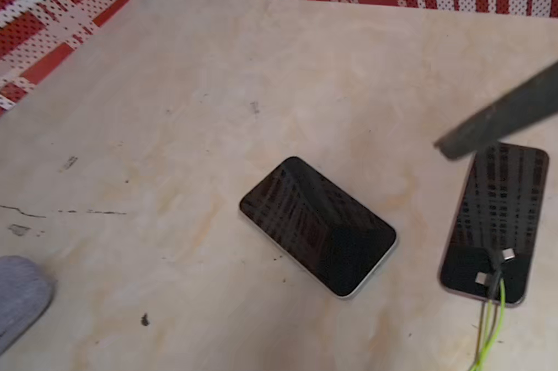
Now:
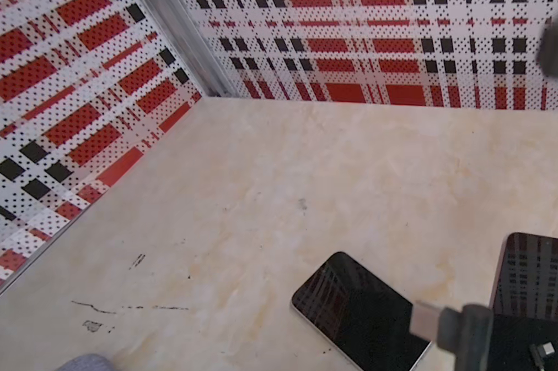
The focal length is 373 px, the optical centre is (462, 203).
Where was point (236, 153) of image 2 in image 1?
[181, 52]
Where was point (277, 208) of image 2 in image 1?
[226, 111]
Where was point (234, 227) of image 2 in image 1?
[178, 131]
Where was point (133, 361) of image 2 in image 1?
[65, 266]
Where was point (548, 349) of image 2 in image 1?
[508, 255]
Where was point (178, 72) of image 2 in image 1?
out of view
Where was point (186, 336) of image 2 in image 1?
[124, 241]
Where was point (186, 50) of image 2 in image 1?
out of view
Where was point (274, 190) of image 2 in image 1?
[223, 92]
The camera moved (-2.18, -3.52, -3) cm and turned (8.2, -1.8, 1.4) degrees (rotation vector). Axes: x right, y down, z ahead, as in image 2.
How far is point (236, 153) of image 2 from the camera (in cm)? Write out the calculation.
Same point in image 1: (181, 52)
Lens distortion: small, but non-square pixels can throw off triangulation
Estimated depth: about 54.8 cm
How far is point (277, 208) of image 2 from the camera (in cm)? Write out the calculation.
Same point in image 1: (226, 111)
Lens distortion: small, but non-square pixels can throw off triangulation
Estimated depth: about 47.0 cm
